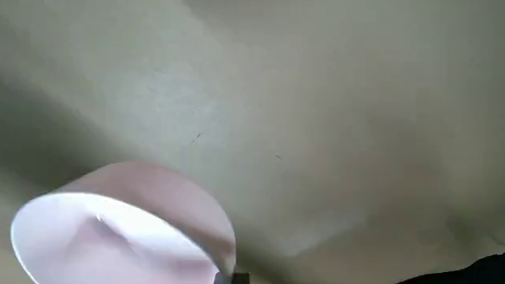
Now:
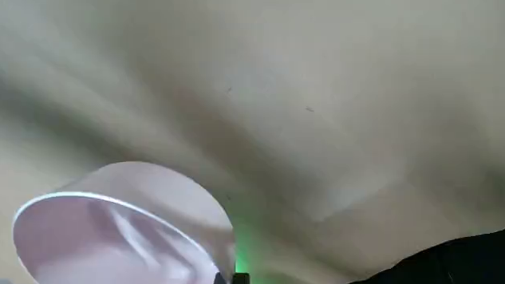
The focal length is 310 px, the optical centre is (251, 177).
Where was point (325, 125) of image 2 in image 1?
[293, 170]
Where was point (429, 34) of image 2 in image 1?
[389, 96]
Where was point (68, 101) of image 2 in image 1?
[37, 139]
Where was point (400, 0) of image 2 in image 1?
[361, 66]
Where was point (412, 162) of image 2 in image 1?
[377, 205]
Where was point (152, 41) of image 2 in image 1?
[125, 90]
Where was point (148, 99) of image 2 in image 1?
[120, 140]
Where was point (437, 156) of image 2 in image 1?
[401, 201]
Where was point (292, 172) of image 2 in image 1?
[262, 211]
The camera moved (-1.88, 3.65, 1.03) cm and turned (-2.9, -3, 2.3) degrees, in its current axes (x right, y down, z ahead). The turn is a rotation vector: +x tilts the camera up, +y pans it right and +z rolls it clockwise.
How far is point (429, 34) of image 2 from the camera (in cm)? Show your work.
In image 1: (389, 96)
Lens distortion: small
Corrected for the turn = (389, 96) rotated by (2.9, 3, -2.3) degrees = (407, 71)
Shift in y = 71 − 34 = 37 px
Pixels from centre = 71 − 177 = -106 px
Depth = (focal length × move down − pixels from centre × move ahead) ÷ shift = (310 × 3.65 − (-106) × 1.03) ÷ 37 = (1131.5 − (-109.18)) ÷ 37 = 1240.68 ÷ 37 = 33.5 cm
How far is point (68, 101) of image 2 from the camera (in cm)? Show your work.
In image 1: (37, 139)
Lens distortion: small
Corrected for the turn = (37, 139) rotated by (2.9, 3, -2.3) degrees = (57, 133)
Shift in y = 133 − 101 = 32 px
Pixels from centre = 133 − 177 = -44 px
Depth = (focal length × move down − pixels from centre × move ahead) ÷ shift = (310 × 3.65 − (-44) × 1.03) ÷ 32 = (1131.5 − (-45.32)) ÷ 32 = 1176.82 ÷ 32 = 36.8 cm
